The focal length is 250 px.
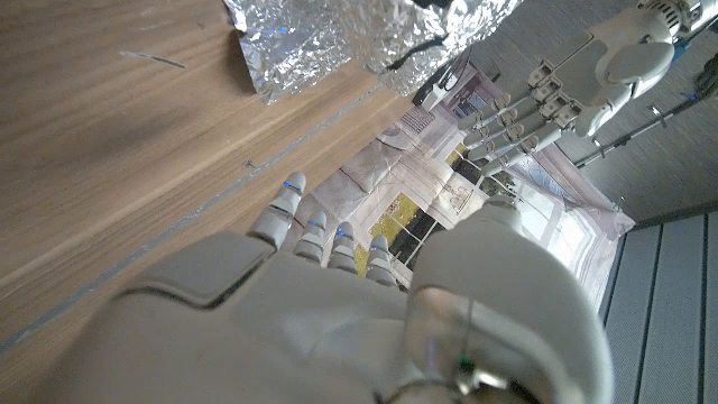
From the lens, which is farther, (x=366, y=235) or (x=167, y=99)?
(x=366, y=235)

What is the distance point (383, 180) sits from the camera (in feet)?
2.343

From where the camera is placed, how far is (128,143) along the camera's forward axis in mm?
181

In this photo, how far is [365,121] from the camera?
579 millimetres

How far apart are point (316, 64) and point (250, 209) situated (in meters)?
0.264

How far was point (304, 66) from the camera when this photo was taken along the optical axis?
26.4 centimetres

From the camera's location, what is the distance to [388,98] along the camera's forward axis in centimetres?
58.3

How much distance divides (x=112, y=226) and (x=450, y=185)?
2.344 feet

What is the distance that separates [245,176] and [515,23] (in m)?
1.917

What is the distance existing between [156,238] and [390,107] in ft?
1.813

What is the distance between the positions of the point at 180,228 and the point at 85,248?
94 mm

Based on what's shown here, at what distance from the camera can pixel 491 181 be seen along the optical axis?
2.580 ft

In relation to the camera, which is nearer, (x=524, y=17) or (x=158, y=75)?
(x=158, y=75)

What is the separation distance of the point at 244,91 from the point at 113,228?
0.166 metres

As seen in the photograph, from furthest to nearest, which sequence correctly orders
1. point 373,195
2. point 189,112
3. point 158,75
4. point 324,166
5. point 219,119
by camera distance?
point 373,195
point 324,166
point 219,119
point 189,112
point 158,75

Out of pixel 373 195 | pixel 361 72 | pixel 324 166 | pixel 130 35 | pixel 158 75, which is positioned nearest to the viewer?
pixel 130 35

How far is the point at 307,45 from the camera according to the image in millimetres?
245

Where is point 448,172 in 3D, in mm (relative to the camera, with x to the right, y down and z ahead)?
(260, -110, 768)

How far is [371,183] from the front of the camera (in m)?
0.704

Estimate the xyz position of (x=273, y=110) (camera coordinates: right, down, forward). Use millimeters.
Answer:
(-102, -105, 282)

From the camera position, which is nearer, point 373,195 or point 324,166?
point 324,166

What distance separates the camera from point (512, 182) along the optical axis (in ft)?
2.625

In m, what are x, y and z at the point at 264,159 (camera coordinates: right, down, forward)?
(-0.139, -0.066, 0.349)
